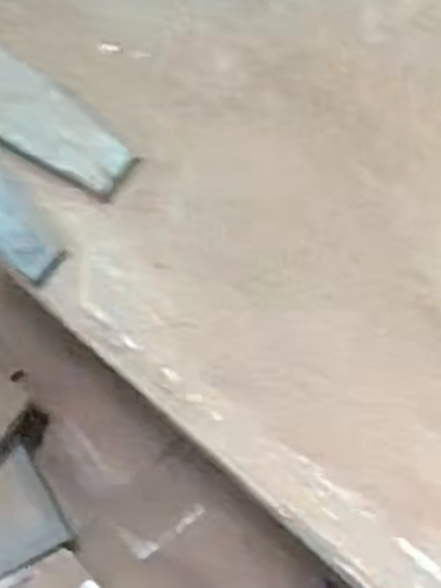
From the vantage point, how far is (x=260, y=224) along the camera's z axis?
75.5cm

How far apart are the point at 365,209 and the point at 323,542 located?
0.755ft

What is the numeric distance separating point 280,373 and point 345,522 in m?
0.112

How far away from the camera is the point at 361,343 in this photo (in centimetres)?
72.7

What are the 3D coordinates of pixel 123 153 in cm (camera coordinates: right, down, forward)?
(-6.9, -9.7, 76.2)

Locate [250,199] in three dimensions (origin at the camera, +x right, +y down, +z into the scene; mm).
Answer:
(21, -65, 757)

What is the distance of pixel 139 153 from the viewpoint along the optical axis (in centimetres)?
76.5

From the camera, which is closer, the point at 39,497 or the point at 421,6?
the point at 421,6

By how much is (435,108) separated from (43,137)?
0.885 feet

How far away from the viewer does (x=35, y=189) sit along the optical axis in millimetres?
758

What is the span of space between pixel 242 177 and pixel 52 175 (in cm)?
13.4

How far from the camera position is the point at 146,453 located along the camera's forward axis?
1321mm

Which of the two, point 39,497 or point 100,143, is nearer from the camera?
point 100,143

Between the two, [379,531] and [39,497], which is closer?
[379,531]

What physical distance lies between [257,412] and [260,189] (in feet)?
0.515

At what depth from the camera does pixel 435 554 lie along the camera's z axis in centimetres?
68.9

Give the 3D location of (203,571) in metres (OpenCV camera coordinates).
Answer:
(-0.021, 0.351, 1.310)

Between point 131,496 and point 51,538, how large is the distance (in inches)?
4.56

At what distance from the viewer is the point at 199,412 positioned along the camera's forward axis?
2.409 ft

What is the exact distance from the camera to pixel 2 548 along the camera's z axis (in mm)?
1271

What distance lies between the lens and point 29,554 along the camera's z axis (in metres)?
1.297
